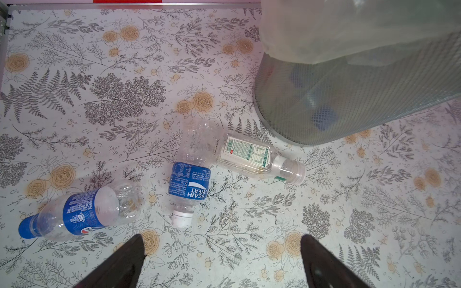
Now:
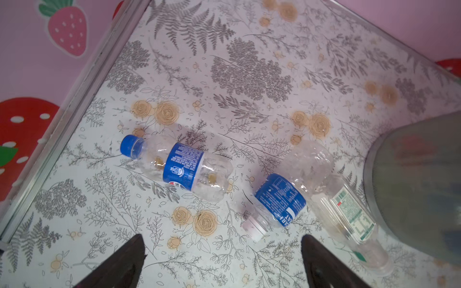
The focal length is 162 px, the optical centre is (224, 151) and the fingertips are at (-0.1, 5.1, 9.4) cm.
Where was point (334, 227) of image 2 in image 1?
[249, 171]
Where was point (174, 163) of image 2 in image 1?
[71, 213]
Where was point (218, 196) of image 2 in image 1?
[146, 213]
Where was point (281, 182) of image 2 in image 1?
[176, 166]
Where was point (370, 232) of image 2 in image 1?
[268, 156]
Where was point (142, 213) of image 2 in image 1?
[83, 275]
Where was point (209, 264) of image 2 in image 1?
[169, 274]
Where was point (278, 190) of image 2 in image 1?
[176, 174]
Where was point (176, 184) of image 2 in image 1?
[89, 229]
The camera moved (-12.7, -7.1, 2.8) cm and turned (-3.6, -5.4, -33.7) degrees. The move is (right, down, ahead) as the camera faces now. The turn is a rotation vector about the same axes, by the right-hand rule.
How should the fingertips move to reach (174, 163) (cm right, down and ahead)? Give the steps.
Match in image 1: (71, 213)
Lens distortion: small
Corrected for the turn = (71, 213) rotated by (3.6, 5.4, 33.7) degrees = (93, 115)
Disparity in x = 93 - 174 = -81 px
Pixels from centre = 93 - 224 = -131 px
Depth = (focal length · move right - pixels from centre · move ahead) / disparity = (162 · (-12.7) - (-131) · 2.8) / (-81) = (-2057.4 - (-366.8)) / (-81) = -1690.6 / (-81) = 20.9 cm
Right of the camera = (x - centre x) · depth / focal length = (174 - 224) · 20.9 / 162 = -6.5 cm
Down from the camera = (y - centre y) · depth / focal length = (163 - 151) · 20.9 / 162 = 1.5 cm
From the fingertips = (right, down, depth) - fingertips = (-6.5, 1.5, 20.9) - (-0.1, 5.1, 9.4) = (-6.4, -3.6, 11.5) cm
Between the fingers? no
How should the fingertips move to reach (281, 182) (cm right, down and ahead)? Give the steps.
Match in image 1: (176, 166)
Lens distortion: small
Corrected for the turn = (176, 166) rotated by (3.6, 5.4, 33.7) degrees = (194, 132)
Disparity in x = 194 - 281 = -87 px
Pixels from centre = 194 - 224 = -30 px
Depth = (focal length · move right - pixels from centre · move ahead) / disparity = (162 · (-12.7) - (-30) · 2.8) / (-87) = (-2057.4 - (-84)) / (-87) = -1973.4 / (-87) = 22.7 cm
Right of the camera ≈ 8.1 cm
Down from the camera ≈ 4.1 cm
From the fingertips = (right, down, depth) - fingertips = (8.1, 4.1, 22.7) - (-0.1, 5.1, 9.4) = (8.2, -1.0, 13.3) cm
Between the fingers? no
